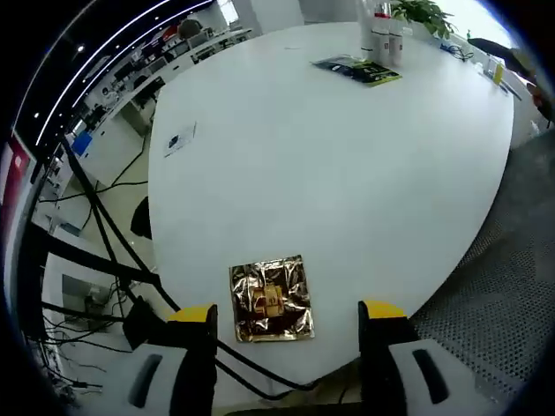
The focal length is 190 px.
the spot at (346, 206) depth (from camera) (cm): 14.4
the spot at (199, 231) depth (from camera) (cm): 16.8
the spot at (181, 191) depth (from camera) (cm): 20.2
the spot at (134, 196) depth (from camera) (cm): 156.9
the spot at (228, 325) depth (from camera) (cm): 12.0
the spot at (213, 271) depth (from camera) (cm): 14.5
